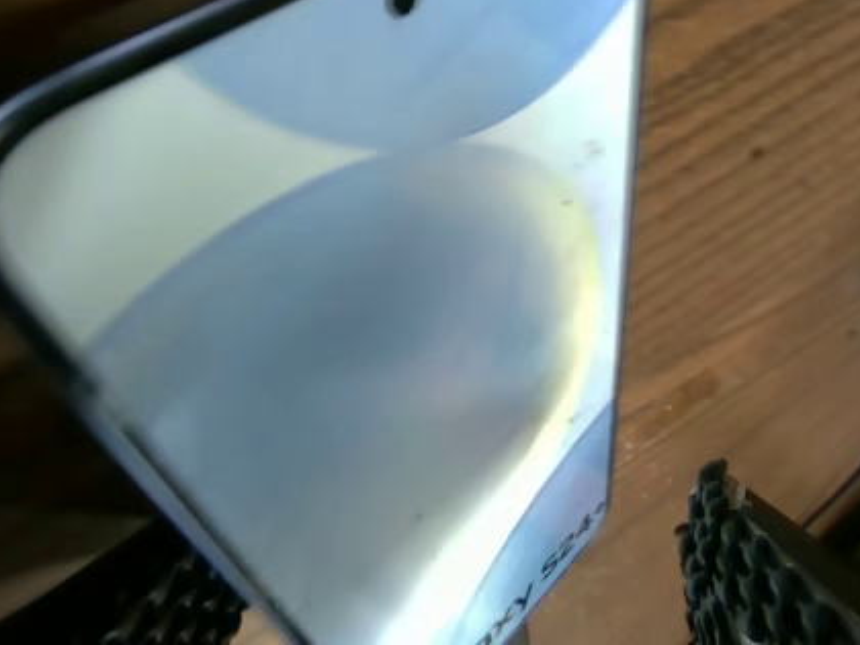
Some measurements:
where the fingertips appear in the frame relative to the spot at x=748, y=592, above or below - Above.
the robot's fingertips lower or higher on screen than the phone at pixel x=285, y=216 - Lower.
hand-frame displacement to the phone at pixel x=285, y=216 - 1 cm to the left, 5 cm up, 1 cm back.
